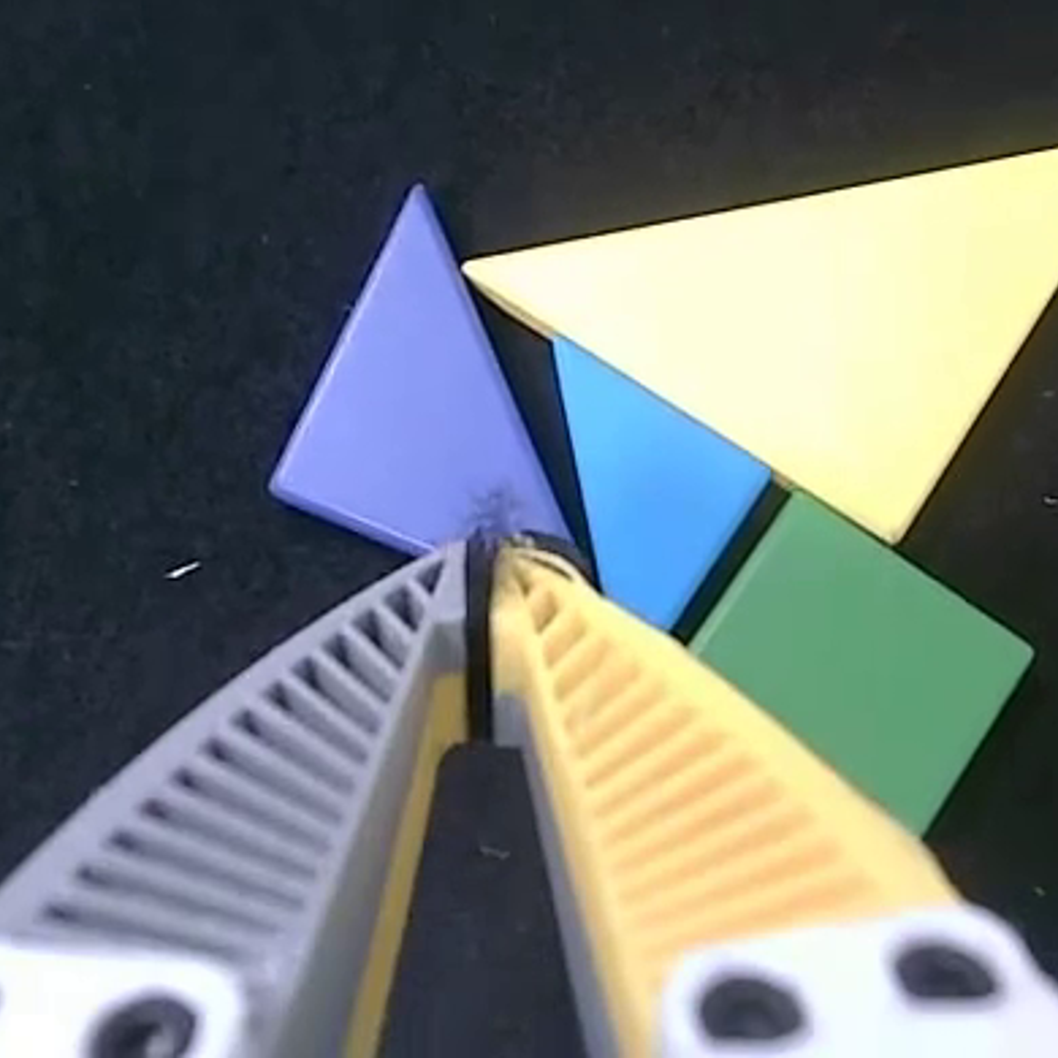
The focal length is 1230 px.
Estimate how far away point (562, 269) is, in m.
0.168
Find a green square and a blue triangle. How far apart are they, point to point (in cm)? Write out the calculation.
Green square: pixel (850, 644), depth ≈ 15.2 cm
Blue triangle: pixel (408, 448), depth ≈ 16.0 cm
Offset in the image plane ≈ 6.0 cm
Depth offset = 16.0 - 15.2 = 0.8 cm
Total distance = √(offset in the image plane² + depth offset²) = √(6.0² + 0.8²) = 6.1 cm
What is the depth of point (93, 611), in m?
0.168
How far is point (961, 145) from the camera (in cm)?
18.1
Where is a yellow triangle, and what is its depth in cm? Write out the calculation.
Pixel: (836, 332)
Opposite edges: (800, 199), (862, 524)
Span in the image = √((862 - 800)² + (524 - 199)²) = 331 px
Actual span ≈ 4.5 cm
Depth = focal length · actual span / span in the image = 1230 · 4.5 / 331 = 16.7 cm
